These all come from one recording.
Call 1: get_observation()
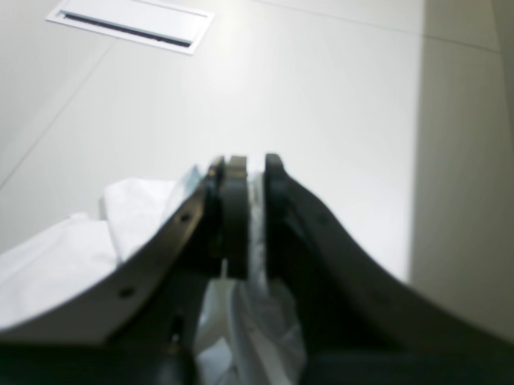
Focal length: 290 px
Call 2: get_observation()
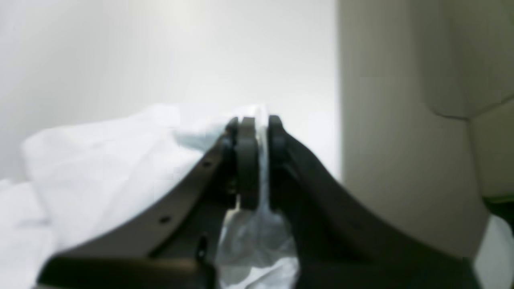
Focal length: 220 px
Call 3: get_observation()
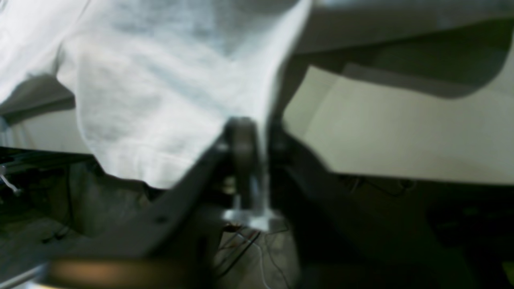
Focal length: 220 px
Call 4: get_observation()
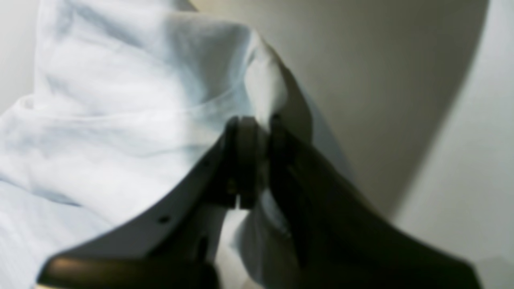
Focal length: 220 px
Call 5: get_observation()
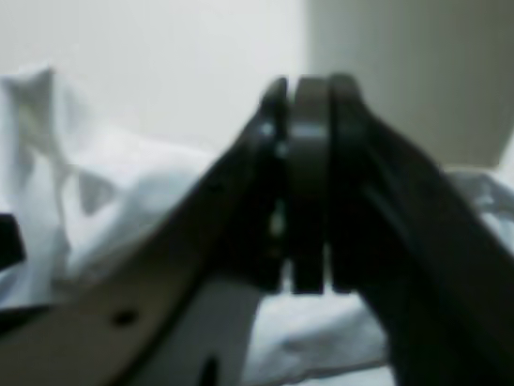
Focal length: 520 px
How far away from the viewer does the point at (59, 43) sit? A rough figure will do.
Looking through the camera, the point at (59, 43) is about 37 cm away.

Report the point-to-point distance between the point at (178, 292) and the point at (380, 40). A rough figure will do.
The distance separating the point at (178, 292) and the point at (380, 40) is roughly 26 cm.

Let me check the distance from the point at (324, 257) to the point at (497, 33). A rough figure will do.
Straight-line distance, the point at (324, 257) to the point at (497, 33): 23 cm.

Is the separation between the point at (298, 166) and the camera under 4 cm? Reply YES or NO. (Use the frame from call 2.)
NO

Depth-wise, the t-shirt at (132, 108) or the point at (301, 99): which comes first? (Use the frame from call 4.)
Comparing how far the t-shirt at (132, 108) and the point at (301, 99) are from the camera, the nearer is the point at (301, 99).

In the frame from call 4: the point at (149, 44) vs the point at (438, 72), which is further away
Given the point at (149, 44) and the point at (438, 72), the farther one from the lens is the point at (149, 44).

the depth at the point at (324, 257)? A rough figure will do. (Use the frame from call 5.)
The camera sees the point at (324, 257) at a depth of 10 cm.

